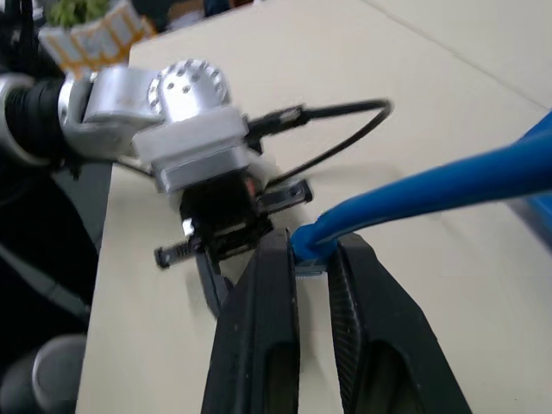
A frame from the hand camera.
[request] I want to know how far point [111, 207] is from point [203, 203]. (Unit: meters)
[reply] 0.170 m
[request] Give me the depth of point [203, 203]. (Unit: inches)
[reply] 6.9 in
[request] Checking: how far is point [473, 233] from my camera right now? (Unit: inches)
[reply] 8.7 in
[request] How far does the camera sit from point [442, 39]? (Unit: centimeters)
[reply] 38.0 cm
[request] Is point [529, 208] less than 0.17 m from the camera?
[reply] No
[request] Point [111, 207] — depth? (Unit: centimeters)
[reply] 30.5 cm
